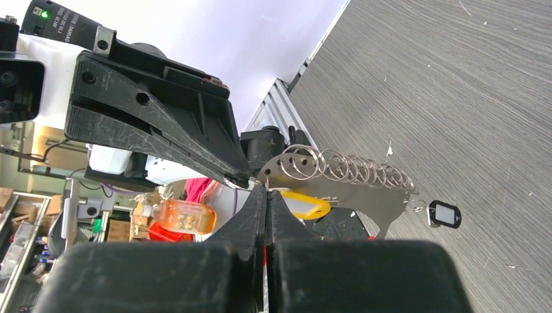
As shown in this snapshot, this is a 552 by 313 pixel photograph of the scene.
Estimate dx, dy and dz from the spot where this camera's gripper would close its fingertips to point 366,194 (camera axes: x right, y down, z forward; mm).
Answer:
(66, 5, 38)

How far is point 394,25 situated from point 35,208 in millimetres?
4322

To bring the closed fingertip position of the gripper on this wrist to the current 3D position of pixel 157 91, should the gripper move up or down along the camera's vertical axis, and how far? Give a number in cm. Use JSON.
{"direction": "up", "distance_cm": 6.4}

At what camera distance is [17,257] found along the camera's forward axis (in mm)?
2943

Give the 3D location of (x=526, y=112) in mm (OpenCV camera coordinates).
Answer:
(257, -48, 281)

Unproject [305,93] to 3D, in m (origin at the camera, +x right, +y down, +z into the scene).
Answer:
(0.073, -0.146, 0.622)

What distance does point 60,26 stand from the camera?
0.711ft

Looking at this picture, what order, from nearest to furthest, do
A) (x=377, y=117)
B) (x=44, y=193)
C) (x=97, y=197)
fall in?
(x=377, y=117), (x=97, y=197), (x=44, y=193)

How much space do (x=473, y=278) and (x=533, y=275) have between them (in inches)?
1.90

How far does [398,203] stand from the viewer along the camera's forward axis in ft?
0.665

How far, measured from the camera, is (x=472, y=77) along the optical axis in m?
0.332

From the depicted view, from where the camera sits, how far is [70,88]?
170 millimetres

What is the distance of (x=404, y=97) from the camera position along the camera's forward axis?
0.406 metres

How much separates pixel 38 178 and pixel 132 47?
455.4 centimetres

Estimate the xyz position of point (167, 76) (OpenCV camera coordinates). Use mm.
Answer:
(-73, -58, 194)

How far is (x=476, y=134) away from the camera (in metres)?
0.315

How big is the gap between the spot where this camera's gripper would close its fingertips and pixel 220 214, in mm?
720

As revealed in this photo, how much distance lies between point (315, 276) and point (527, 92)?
368 millimetres

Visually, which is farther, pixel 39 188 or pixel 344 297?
pixel 39 188

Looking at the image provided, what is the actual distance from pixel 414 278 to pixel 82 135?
0.665 feet

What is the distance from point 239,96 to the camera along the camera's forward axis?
0.756 meters

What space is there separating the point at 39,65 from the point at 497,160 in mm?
400

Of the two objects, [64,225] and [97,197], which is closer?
[64,225]

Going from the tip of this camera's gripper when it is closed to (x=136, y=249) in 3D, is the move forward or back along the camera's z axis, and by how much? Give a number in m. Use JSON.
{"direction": "back", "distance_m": 0.116}

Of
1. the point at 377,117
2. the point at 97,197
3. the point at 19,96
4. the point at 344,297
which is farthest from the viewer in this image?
the point at 97,197

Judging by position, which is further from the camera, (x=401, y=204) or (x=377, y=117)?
(x=377, y=117)

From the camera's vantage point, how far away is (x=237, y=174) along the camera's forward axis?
165 mm
